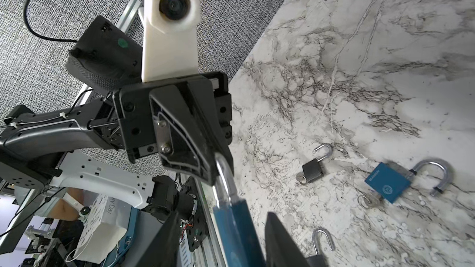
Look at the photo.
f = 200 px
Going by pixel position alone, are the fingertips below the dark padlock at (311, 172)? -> Yes.
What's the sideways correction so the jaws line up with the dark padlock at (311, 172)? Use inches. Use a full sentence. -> To line the gripper up with the dark padlock at (311, 172), it needs to move 6.1 inches right.
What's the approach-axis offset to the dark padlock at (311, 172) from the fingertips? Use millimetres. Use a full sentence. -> Looking down the gripper's axis, the fingertips are behind the dark padlock at (311, 172) by 200 millimetres.
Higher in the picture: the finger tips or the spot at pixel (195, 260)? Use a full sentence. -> In the picture, the finger tips appear higher than the spot at pixel (195, 260).
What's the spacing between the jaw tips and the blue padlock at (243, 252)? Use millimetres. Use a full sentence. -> From the end effector fingertips to the blue padlock at (243, 252) it is 15 millimetres.
